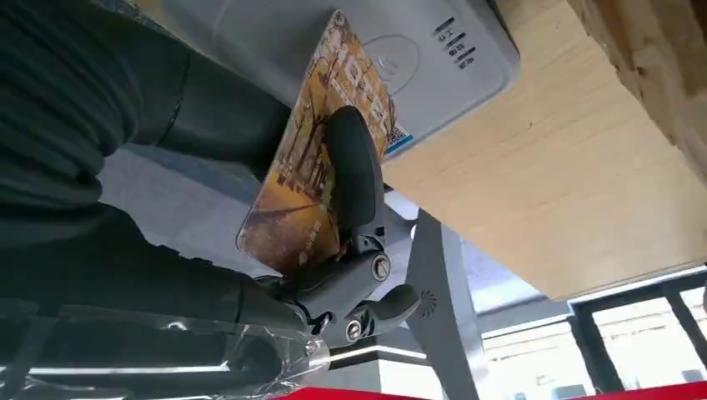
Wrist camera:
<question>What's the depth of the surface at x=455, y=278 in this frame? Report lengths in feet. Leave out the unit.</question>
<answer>4.2</answer>
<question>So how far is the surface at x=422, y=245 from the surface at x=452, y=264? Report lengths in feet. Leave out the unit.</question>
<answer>0.4</answer>
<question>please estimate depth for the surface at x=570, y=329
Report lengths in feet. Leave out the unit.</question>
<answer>9.7</answer>
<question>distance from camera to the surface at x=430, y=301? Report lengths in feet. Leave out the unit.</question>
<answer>4.0</answer>
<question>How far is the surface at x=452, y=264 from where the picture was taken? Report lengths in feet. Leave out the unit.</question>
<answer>4.2</answer>
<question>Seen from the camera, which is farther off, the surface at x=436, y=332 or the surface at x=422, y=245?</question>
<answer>surface at x=422, y=245</answer>
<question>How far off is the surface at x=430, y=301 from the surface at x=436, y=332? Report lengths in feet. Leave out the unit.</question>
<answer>0.3</answer>
